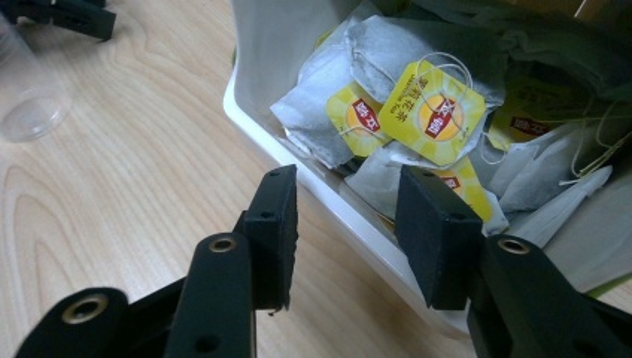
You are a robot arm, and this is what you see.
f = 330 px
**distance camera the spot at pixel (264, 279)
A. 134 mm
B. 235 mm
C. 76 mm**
C. 76 mm

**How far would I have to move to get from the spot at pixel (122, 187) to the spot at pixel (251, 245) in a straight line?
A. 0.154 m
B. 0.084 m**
A. 0.154 m

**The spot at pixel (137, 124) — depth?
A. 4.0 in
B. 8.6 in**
B. 8.6 in

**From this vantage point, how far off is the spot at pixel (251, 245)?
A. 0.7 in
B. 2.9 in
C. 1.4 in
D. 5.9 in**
B. 2.9 in

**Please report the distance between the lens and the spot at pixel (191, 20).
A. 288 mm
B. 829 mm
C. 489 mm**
A. 288 mm

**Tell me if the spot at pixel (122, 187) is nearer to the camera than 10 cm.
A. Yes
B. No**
B. No

